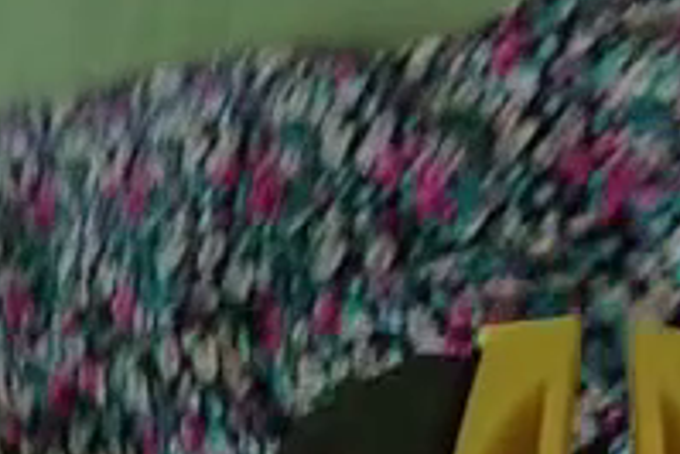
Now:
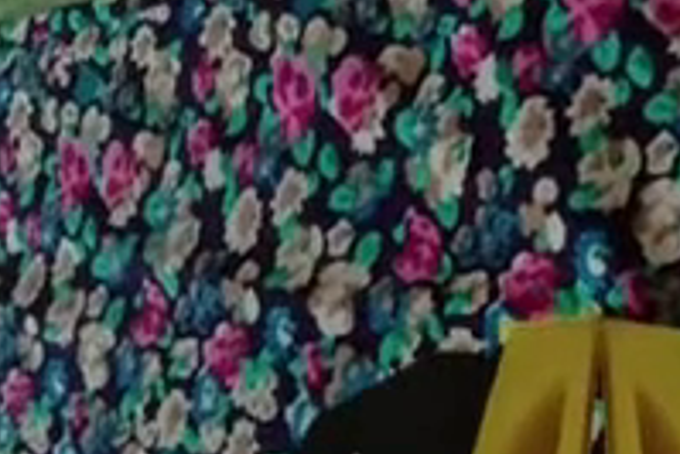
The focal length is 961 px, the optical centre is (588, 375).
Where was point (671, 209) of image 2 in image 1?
out of view
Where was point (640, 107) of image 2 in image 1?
out of view
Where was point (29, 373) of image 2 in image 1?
out of view
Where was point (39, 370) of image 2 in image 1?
out of view
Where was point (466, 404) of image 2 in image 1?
on the gripper
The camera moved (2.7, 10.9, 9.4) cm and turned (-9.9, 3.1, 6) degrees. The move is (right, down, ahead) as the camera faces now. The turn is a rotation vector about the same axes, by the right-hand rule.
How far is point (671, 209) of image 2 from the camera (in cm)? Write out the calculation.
In image 1: out of view, so can't triangulate
Depth by eye ≈ 16.7 cm
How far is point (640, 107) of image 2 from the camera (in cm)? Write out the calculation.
In image 1: out of view, so can't triangulate
Depth by eye ≈ 16.8 cm
